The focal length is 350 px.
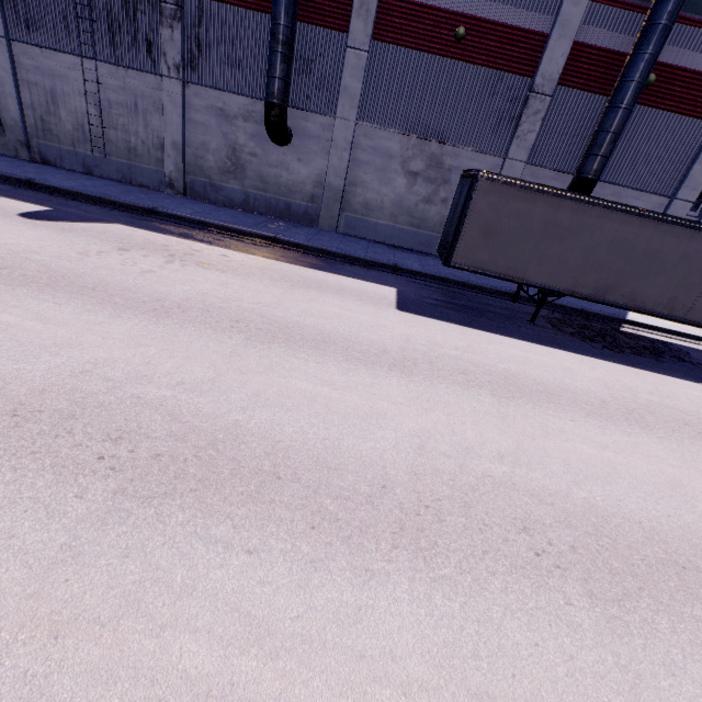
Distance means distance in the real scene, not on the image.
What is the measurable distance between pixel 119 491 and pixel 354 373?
4024 mm

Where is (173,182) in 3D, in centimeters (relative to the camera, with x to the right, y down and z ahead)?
(-897, -852, 1777)

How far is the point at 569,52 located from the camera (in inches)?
567

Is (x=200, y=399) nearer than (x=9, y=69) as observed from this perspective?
Yes

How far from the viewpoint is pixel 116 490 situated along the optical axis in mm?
3590

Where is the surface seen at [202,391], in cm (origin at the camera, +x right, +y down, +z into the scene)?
(-222, 60, 525)

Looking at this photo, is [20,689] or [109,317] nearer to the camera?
[20,689]

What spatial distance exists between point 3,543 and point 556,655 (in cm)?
487

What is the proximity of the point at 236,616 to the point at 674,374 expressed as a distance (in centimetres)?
1299

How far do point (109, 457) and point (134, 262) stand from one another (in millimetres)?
7061

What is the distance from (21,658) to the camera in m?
2.39

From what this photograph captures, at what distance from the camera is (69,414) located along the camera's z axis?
434cm

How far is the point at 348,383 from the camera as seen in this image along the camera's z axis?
20.6 ft

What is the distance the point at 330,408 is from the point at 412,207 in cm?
1484

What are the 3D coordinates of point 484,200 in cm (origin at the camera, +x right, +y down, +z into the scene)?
(395, -447, 1040)

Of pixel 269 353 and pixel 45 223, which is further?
pixel 45 223

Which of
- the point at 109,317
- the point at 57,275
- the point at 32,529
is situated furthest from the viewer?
the point at 57,275

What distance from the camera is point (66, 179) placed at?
15633 mm

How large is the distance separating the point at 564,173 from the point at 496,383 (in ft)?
46.9

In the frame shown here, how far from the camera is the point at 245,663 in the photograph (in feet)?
8.57

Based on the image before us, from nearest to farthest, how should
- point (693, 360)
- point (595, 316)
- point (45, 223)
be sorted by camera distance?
point (45, 223), point (693, 360), point (595, 316)

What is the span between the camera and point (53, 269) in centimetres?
786

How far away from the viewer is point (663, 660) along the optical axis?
324 cm
